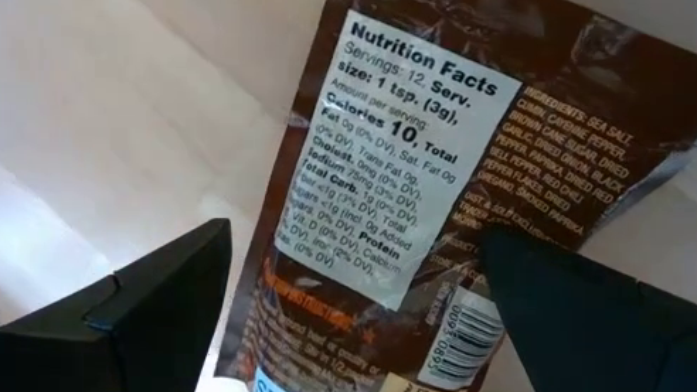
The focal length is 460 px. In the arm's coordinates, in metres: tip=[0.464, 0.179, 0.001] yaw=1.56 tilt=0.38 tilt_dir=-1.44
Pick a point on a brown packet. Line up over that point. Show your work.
Brown packet: at (426, 184)
Where the gripper would land: (356, 240)
Gap right in the picture ~ 0.015 m
Gap up in the picture ~ 0.017 m
Picture right, in the arm's axes = (cos(yaw), sin(yaw)) = (cos(1.56), sin(1.56)) = (0.011, 1.000)
Picture up, in the arm's axes = (-sin(yaw), cos(yaw)) = (-1.000, 0.011)
Move = gap right * picture right + gap up * picture up = 0.015 * (0.011, 1.000) + 0.017 * (-1.000, 0.011) = (-0.017, 0.015) m
New position = tip + move = (0.464, 0.179) + (-0.017, 0.015) = (0.447, 0.194) m
Length of the move = sqrt((-0.017)**2 + 0.015**2) = 0.023 m
Lined up to begin with (within 0.02 m)? 0.023 >= 0.02, so no
